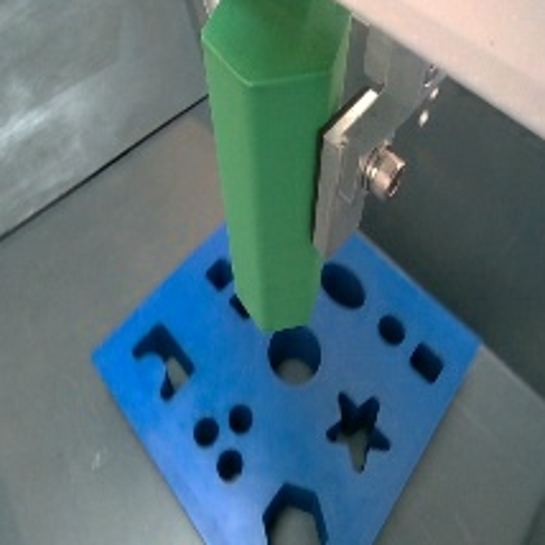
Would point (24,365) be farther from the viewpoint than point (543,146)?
yes

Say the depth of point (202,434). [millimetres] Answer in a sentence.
I'd say 311 millimetres.

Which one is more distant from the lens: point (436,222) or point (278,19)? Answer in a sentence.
Point (436,222) is deeper.

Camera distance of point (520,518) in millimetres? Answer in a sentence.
I'd estimate 312 millimetres.

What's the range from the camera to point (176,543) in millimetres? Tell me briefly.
Roughly 308 millimetres.

